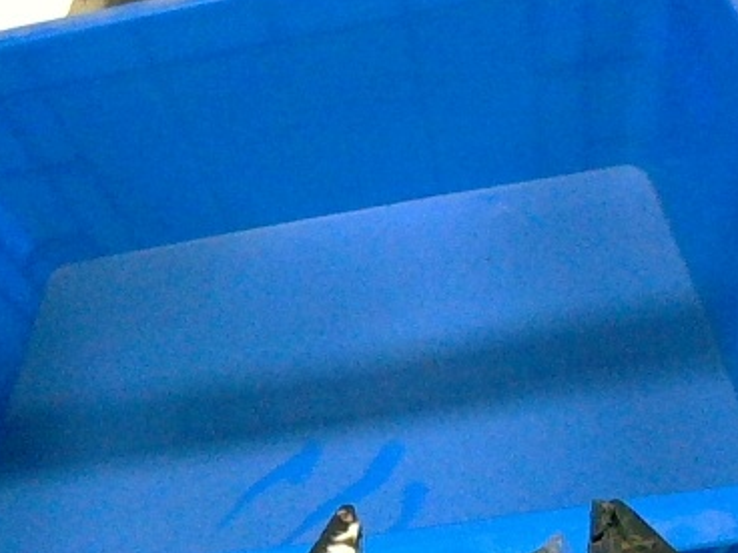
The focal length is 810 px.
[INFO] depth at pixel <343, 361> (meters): 0.451
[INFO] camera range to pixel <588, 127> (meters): 0.475
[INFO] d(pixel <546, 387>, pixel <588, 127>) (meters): 0.162
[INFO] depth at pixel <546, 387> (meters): 0.411
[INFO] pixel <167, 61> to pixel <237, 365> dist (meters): 0.168
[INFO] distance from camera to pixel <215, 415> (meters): 0.444
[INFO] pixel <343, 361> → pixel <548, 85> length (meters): 0.191
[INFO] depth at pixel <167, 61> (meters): 0.441
